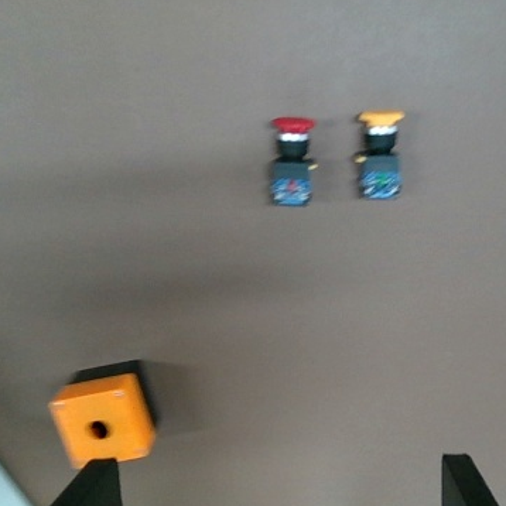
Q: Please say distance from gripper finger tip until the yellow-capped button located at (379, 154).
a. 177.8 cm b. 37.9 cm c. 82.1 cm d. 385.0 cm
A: b. 37.9 cm
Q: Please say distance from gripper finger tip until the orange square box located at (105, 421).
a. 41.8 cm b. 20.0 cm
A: a. 41.8 cm
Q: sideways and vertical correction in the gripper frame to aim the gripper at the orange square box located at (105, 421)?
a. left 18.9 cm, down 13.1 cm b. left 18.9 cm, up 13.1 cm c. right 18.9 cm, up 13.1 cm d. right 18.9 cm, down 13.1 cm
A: a. left 18.9 cm, down 13.1 cm
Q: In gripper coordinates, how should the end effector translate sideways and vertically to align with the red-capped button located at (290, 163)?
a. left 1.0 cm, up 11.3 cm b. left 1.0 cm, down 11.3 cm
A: a. left 1.0 cm, up 11.3 cm
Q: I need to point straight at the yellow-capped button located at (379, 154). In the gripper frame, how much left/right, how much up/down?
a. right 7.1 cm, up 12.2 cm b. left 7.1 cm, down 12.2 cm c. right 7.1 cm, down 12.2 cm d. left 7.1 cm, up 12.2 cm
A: a. right 7.1 cm, up 12.2 cm
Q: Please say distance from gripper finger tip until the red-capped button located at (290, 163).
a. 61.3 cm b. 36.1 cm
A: b. 36.1 cm
